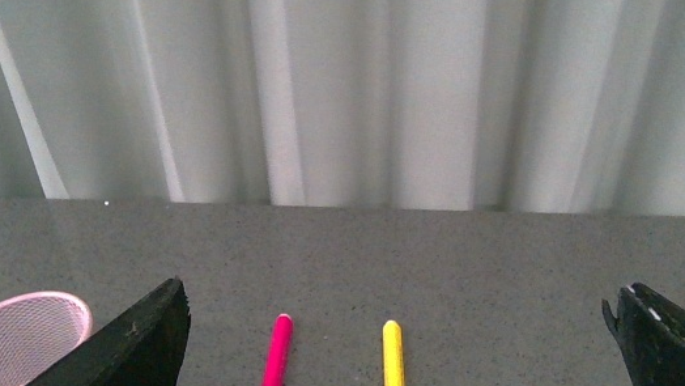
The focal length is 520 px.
To be in line with the pink pen at [269, 385], the fingertips should slide seven centimetres left.
In the gripper's own frame, the pink pen at [269, 385]'s up/down displacement from the approach line is twenty-seven centimetres down.
Only counting the approach direction, the pink pen at [269, 385] is forward of the fingertip plane by twenty centimetres.
